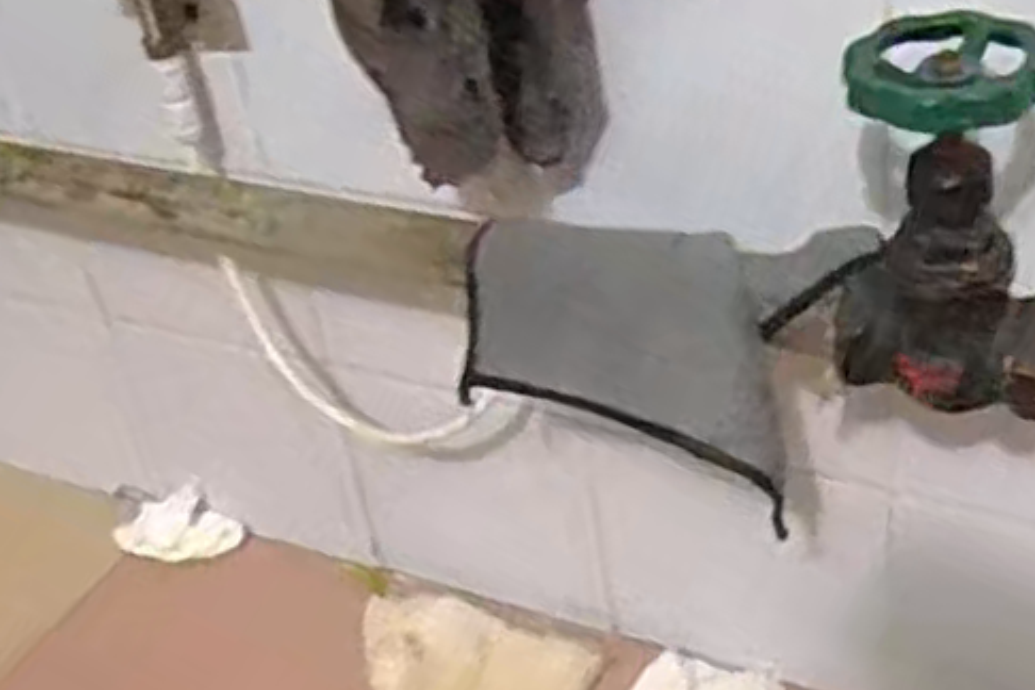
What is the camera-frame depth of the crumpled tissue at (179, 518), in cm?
81.7
